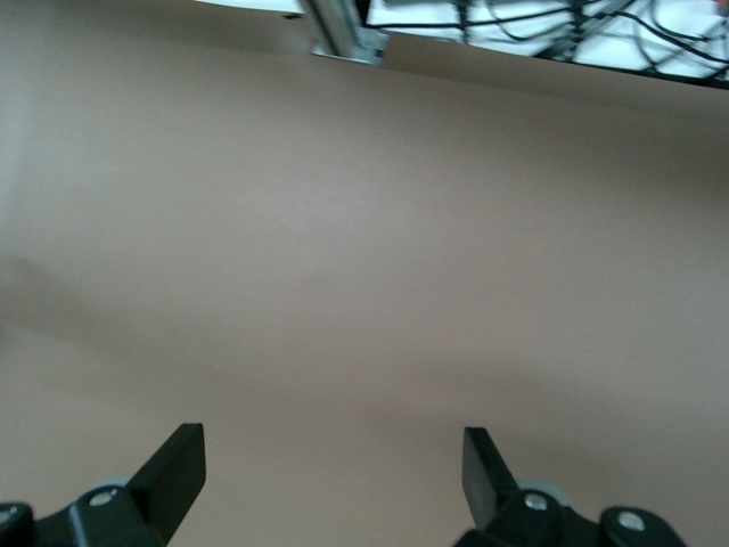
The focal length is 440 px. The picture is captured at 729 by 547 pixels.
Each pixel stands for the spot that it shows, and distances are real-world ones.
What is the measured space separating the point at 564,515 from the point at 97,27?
75.6 cm

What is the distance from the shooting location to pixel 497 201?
1.648 ft

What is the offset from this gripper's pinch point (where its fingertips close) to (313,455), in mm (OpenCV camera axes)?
(-54, 158, 368)

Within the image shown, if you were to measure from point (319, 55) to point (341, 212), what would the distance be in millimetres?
198

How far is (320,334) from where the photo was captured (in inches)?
21.05

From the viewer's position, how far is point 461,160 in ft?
1.674

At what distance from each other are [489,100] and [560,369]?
0.315 meters

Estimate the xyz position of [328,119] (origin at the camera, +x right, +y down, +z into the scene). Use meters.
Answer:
(-0.047, -0.191, 0.538)

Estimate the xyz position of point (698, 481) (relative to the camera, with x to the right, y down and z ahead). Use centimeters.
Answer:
(34.9, 21.7, 46.0)

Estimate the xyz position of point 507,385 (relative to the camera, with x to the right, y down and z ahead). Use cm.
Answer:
(15.8, 12.5, 49.6)

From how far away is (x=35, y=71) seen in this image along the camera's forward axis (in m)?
0.611

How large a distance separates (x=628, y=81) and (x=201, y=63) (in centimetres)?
51.5

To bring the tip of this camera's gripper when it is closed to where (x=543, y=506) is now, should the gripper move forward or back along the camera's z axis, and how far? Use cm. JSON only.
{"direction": "back", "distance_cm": 6.3}

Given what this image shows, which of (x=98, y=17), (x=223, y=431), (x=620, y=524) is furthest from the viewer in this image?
(x=98, y=17)

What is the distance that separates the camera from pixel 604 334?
48.0 centimetres

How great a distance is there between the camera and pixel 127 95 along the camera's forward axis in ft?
1.923

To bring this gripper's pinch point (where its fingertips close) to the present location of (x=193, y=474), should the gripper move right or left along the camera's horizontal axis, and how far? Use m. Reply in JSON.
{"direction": "left", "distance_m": 0.045}

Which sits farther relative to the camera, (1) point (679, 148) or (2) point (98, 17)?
(2) point (98, 17)

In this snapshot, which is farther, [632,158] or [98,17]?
[98,17]

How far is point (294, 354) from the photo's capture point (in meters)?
0.540

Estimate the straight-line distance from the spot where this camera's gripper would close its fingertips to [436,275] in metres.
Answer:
0.365

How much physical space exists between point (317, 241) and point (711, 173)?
0.439m

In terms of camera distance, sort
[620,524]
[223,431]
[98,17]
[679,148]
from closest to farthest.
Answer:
[620,524] → [679,148] → [223,431] → [98,17]

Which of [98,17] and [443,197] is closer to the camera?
[443,197]

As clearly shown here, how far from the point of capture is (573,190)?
1.603 feet

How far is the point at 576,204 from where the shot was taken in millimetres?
488

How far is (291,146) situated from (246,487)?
16.82 inches
